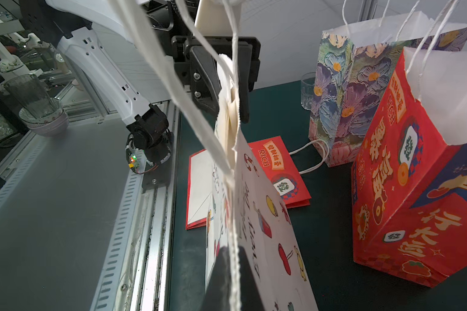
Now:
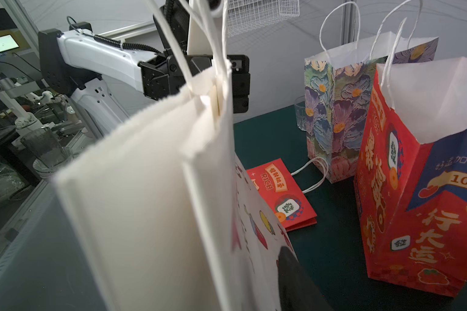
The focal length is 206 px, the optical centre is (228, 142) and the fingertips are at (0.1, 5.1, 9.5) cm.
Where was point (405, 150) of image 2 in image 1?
[425, 148]
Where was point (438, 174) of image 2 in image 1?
[453, 177]
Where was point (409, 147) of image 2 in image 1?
[432, 145]
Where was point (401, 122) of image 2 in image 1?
[427, 117]
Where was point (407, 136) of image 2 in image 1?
[432, 133]
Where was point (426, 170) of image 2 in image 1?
[444, 172]
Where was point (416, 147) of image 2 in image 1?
[441, 147]
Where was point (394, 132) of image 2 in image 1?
[414, 126]
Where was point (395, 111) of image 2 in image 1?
[422, 103]
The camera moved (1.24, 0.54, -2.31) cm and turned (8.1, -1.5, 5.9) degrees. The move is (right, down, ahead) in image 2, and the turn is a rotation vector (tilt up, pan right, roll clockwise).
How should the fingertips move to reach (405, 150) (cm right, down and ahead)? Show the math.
Same point in image 1: (425, 148)
Lens distortion: small
Corrected for the turn = (425, 148) rotated by (-8.1, 1.5, -5.9) degrees = (438, 157)
Disparity in x = 438 - 405 = 33 px
Pixels from centre = 438 - 228 = 210 px
Depth = (focal length * move right - pixels from centre * move ahead) / disparity = (206 * 1.24 - 210 * (-2.31)) / 33 = (255.44 - (-485.1)) / 33 = 740.54 / 33 = 22.4 cm
Right of the camera = (x - centre x) * depth / focal length = (405 - 228) * 22.4 / 206 = 19.2 cm
Down from the camera = (y - centre y) * depth / focal length = (150 - 142) * 22.4 / 206 = 0.9 cm
From the fingertips = (right, down, depth) - fingertips = (19.2, 0.9, 22.4) - (0.1, 5.1, 9.5) = (19.1, -4.2, 12.9) cm
Between the fingers? no
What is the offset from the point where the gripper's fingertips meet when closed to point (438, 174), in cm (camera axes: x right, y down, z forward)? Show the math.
Same point in image 1: (453, 177)
Lens distortion: small
Corrected for the turn = (453, 177) rotated by (-8.1, 1.5, -5.9) degrees = (476, 184)
Disparity in x = 476 - 438 = 38 px
Pixels from centre = 476 - 228 = 248 px
Depth = (focal length * move right - pixels from centre * move ahead) / disparity = (206 * 1.24 - 248 * (-2.31)) / 38 = (255.44 - (-572.88)) / 38 = 828.32 / 38 = 21.8 cm
Right of the camera: about 22.2 cm
Down from the camera: about 3.2 cm
From the fingertips = (right, down, depth) - fingertips = (22.2, 3.2, 21.8) - (0.1, 5.1, 9.5) = (22.1, -1.9, 12.3) cm
Between the fingers? no
